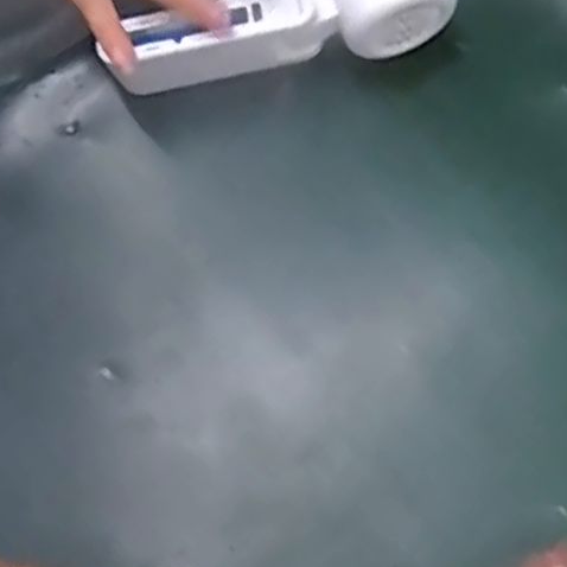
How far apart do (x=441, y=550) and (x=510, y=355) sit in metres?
0.09

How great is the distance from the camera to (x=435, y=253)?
1.280ft

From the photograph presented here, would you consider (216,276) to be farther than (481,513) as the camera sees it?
Yes

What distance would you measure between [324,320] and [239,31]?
137 mm

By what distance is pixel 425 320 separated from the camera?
377 millimetres

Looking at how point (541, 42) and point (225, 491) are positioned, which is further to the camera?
point (541, 42)

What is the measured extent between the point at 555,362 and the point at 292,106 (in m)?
0.17

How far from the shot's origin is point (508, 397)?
36.5 centimetres

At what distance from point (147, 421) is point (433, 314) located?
13.1 cm

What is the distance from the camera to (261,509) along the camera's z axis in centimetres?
36.0

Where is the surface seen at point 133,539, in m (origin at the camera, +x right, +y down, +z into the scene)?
(-0.061, 0.104, 0.367)

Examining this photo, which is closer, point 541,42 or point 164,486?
point 164,486

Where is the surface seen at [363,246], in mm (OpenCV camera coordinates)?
(36, -17, 394)

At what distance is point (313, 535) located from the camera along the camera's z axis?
355mm

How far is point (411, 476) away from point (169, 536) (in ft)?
0.33

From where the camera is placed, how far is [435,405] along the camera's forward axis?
366 millimetres

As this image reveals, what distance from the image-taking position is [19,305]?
0.41 m

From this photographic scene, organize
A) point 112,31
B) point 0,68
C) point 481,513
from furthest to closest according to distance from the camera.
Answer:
point 0,68, point 112,31, point 481,513

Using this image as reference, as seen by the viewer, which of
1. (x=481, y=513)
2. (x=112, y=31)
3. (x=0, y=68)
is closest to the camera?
(x=481, y=513)

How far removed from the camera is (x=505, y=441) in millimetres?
361

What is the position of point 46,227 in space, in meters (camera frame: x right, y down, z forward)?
(-0.110, -0.027, 0.414)

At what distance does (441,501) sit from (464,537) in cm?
1.7

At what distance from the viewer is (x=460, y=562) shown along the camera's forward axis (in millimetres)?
351
